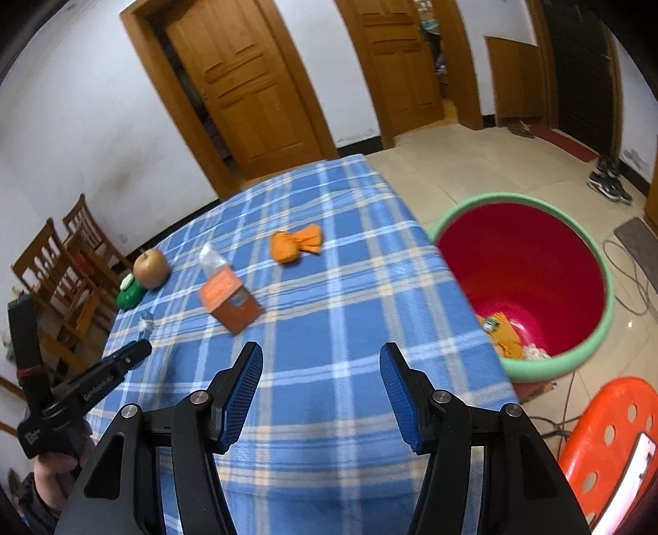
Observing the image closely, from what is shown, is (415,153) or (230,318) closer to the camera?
(230,318)

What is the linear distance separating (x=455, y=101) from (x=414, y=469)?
2.64 metres

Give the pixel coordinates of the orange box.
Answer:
(230, 303)

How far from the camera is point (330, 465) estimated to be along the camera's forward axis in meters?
0.14

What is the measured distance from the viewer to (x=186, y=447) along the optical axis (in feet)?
0.17

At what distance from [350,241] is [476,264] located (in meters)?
0.21

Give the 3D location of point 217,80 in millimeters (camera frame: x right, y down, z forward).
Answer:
(-852, -1623, 1435)

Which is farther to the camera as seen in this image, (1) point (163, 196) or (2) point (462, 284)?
(1) point (163, 196)

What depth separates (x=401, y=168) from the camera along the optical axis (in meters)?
1.48

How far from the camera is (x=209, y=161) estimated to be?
64.25 inches

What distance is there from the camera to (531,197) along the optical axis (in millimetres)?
239

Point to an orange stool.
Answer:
(609, 445)

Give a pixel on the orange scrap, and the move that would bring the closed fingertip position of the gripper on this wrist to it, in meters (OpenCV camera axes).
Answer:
(296,243), offset (-0.032, -0.081, 0.165)

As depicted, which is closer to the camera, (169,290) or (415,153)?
(169,290)

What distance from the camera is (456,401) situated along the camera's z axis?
7.0 cm

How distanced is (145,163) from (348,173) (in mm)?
1923

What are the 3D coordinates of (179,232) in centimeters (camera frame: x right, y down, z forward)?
(-32.5, -11.0, 50.1)

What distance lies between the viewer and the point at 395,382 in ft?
0.30

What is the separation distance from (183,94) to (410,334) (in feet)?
6.96

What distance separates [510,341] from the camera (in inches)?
13.72
